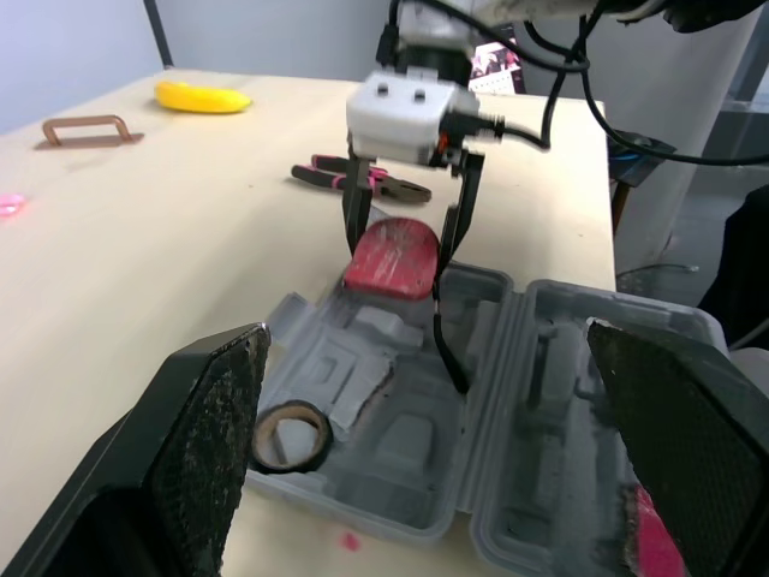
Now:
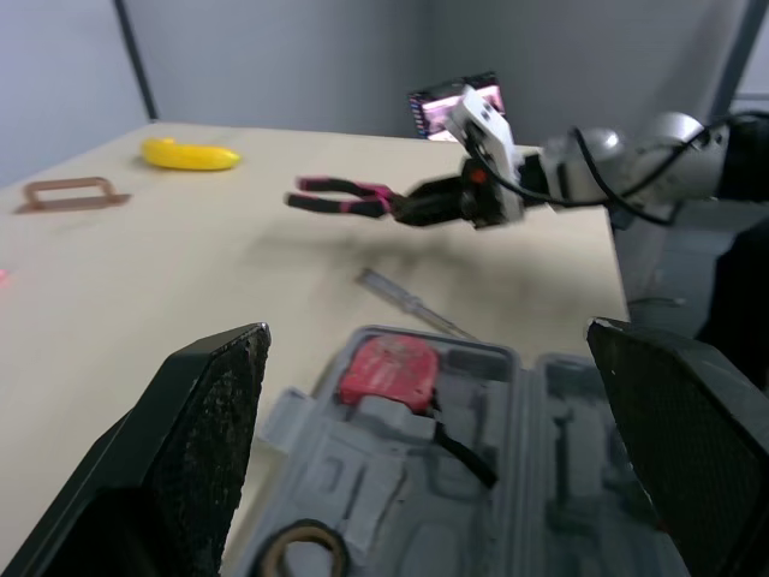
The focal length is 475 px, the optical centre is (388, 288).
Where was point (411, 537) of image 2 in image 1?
[394, 423]
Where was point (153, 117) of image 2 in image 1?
[167, 63]
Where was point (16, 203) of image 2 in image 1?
[36, 140]
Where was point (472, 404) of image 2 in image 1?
[460, 318]
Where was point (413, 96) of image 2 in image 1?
hidden
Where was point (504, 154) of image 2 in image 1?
moved
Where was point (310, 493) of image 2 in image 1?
[304, 385]
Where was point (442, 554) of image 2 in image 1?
[421, 437]
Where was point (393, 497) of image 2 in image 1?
[380, 391]
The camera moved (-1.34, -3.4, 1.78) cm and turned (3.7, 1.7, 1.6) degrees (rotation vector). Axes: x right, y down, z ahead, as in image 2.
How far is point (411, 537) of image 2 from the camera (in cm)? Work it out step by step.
Same point in image 1: (394, 423)
Lens distortion: small
With the camera's turn undone = (394, 423) rotated by (-3.7, -1.7, -1.6) degrees = (384, 457)
Disparity in y = 457 - 537 = -80 px
Pixels from centre = 457 - 288 = 169 px
Depth = (focal length · move down - pixels from centre · move ahead) / disparity = (475 · (-3.4) - 169 · 1.78) / (-80) = (-1615 - 300.82) / (-80) = -1915.82 / (-80) = 23.9 cm
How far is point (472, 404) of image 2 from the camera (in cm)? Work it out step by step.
Same point in image 1: (460, 318)
Lens distortion: small
With the camera's turn undone = (460, 318) rotated by (-3.7, -1.7, -1.6) degrees = (447, 347)
Disparity in y = 347 - 404 = -57 px
Pixels from centre = 347 - 288 = 59 px
Depth = (focal length · move down - pixels from centre · move ahead) / disparity = (475 · (-3.4) - 59 · 1.78) / (-57) = (-1615 - 105.02) / (-57) = -1720.02 / (-57) = 30.2 cm
